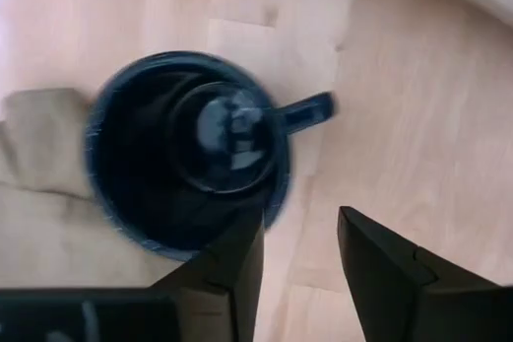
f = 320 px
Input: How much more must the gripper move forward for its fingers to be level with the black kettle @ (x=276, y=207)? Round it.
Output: not visible
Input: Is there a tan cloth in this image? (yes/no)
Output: yes
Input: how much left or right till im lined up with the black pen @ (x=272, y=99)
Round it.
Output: not visible
